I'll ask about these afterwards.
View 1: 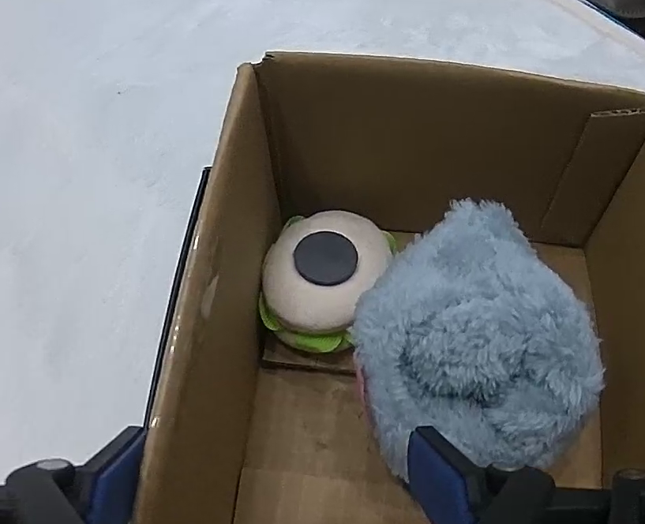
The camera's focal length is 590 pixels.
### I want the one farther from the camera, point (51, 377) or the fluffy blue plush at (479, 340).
Point (51, 377)

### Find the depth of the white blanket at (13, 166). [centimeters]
32.6 cm

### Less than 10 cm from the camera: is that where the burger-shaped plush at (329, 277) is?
No

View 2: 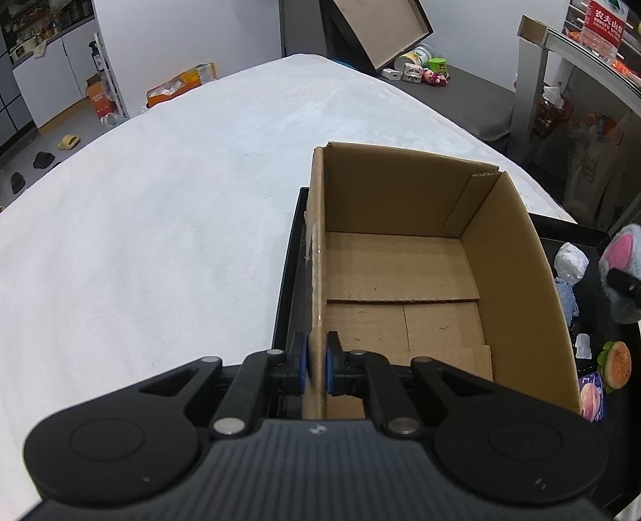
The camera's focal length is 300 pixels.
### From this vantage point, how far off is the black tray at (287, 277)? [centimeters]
23.5 cm

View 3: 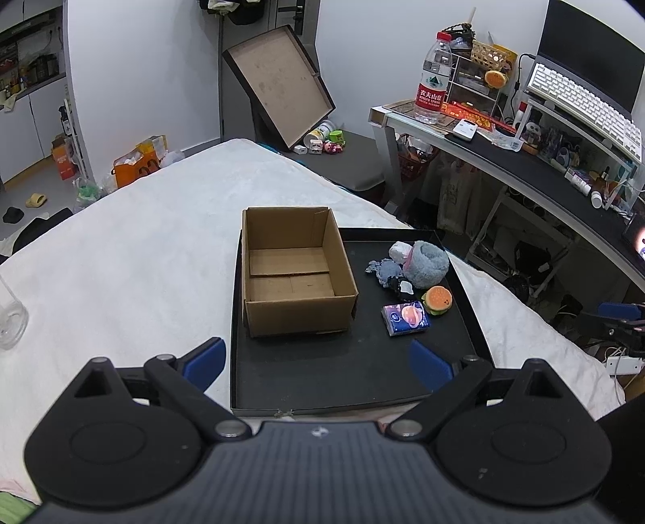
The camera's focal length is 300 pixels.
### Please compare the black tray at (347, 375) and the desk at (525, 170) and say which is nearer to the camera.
The black tray

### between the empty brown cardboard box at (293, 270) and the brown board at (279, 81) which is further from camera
The brown board

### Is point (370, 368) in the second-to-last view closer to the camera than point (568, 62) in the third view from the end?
Yes

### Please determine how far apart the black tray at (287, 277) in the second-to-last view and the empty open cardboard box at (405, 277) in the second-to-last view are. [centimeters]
9.4 cm

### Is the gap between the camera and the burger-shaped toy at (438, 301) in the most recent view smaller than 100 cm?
Yes

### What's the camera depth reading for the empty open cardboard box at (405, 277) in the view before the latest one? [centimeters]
23.0 cm

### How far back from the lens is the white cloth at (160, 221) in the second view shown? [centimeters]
30.3 cm

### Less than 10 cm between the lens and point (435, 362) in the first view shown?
No

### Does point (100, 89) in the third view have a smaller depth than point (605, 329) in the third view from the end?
No

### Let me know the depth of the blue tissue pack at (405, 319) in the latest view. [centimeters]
46.8 cm

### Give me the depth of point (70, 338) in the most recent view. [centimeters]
38.3 cm

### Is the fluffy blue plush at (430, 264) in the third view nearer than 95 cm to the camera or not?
Yes

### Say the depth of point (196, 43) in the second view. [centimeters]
103.5 cm

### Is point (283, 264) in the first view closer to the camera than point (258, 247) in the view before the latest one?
Yes

